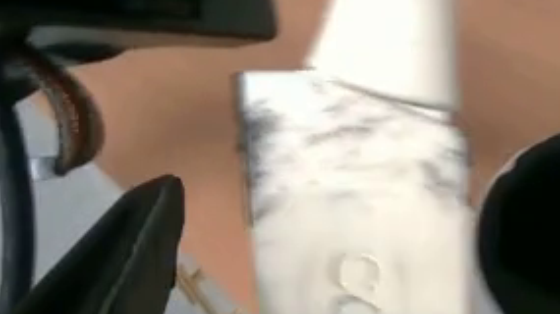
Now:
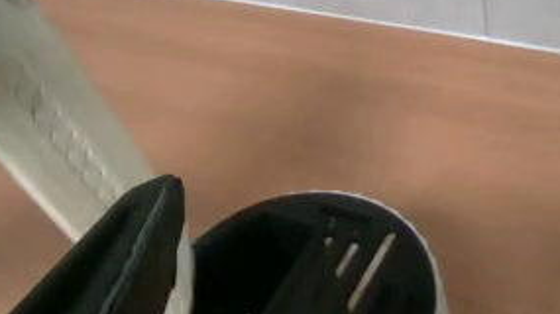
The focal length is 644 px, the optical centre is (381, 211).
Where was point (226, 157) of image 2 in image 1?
[464, 82]
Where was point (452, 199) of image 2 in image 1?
out of view
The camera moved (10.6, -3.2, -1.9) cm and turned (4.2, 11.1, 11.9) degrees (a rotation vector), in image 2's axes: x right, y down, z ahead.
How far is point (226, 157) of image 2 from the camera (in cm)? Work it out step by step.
Match in image 1: (464, 82)
Lens distortion: small
Without the rotation = (464, 82) rotated by (-4.2, -11.1, -11.9) degrees = (316, 129)
Parallax in x = 316 - 226 = 90 px
Pixels from centre = 316 - 381 = -65 px
Depth = (focal length * move right - pixels from centre * move ahead) / parallax = (644 * 10.6 - (-65) * (-1.9)) / 90 = (6826.4 - 123.5) / 90 = 6702.9 / 90 = 74.5 cm
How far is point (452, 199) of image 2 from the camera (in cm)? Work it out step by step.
Match in image 1: out of view, so can't triangulate
Depth ≈ 63.4 cm
